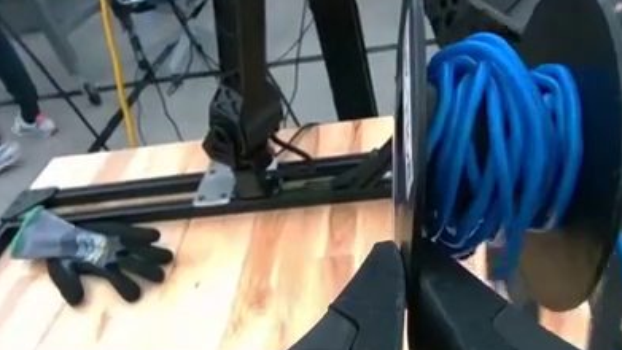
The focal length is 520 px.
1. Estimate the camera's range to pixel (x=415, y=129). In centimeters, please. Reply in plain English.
From the viewpoint of this photo, pixel (x=415, y=129) is 9.4 cm away.
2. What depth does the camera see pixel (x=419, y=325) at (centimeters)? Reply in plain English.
Pixel (x=419, y=325) lies at roughly 8.4 cm from the camera.
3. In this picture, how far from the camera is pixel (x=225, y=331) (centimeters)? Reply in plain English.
Pixel (x=225, y=331) sits 55.0 cm from the camera.
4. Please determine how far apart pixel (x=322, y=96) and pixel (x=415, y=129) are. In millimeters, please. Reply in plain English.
In the real scene, pixel (x=322, y=96) and pixel (x=415, y=129) are separated by 2199 mm, point to point.
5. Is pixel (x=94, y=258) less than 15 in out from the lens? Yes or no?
No
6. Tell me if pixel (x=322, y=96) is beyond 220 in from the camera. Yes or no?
No
